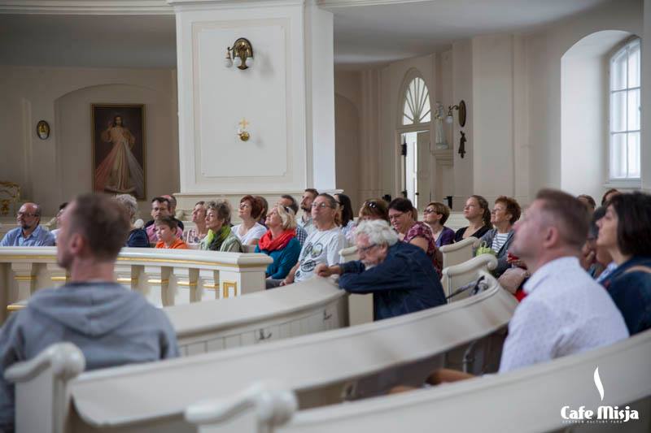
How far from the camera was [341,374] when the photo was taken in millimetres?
2178

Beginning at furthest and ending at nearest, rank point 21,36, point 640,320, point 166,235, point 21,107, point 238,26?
point 21,107 → point 21,36 → point 238,26 → point 166,235 → point 640,320

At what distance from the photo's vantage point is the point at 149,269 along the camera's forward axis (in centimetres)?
577

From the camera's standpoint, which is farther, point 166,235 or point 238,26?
point 238,26

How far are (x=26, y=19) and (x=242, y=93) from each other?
3511 millimetres

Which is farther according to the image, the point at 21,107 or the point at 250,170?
the point at 21,107

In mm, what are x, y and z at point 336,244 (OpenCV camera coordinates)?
(84, 211, 6270)

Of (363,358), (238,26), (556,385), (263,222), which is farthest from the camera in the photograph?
(238,26)

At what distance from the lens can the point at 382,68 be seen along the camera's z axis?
18297 millimetres

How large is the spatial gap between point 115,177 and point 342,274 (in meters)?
15.2

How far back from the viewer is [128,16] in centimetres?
1202

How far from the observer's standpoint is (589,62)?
13141mm

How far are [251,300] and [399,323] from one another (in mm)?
735

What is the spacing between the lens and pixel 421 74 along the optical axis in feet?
55.3

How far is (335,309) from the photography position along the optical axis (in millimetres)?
3768

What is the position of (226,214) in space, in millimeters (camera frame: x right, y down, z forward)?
(-811, -20, 6754)

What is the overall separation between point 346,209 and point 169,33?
22.8 ft

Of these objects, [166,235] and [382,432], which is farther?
[166,235]

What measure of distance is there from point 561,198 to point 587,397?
70 centimetres

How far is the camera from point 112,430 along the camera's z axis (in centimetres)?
194

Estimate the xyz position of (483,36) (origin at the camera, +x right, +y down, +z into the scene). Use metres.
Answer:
(2.73, -3.12, 14.23)

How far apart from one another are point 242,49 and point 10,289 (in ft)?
19.0

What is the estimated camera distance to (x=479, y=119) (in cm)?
1432
